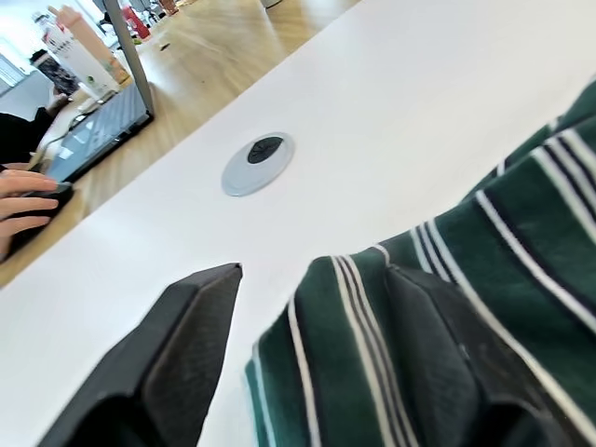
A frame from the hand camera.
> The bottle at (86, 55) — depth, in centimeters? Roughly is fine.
60 centimetres.
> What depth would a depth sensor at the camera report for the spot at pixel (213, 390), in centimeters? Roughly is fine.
8 centimetres.
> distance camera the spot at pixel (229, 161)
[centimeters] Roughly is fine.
22 centimetres.
